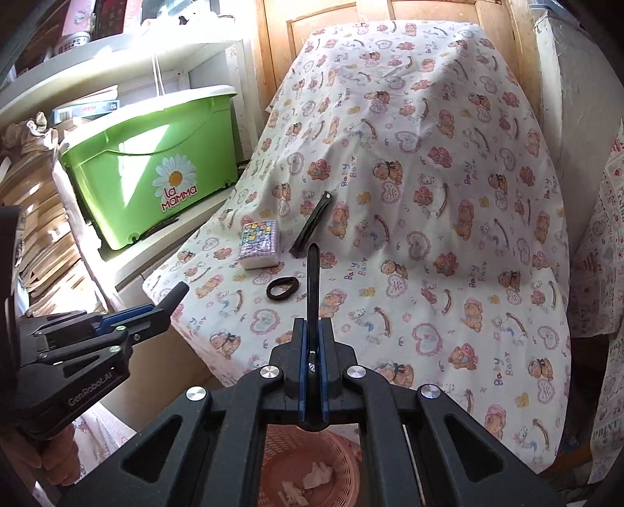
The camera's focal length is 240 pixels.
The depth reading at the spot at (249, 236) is 33.6 centimeters.
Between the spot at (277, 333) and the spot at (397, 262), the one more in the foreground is the spot at (277, 333).
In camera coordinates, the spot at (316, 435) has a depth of 35.3 centimeters.
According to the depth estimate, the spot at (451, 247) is 25.4 centimeters from the camera.
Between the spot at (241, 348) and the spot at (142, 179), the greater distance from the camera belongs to the spot at (142, 179).
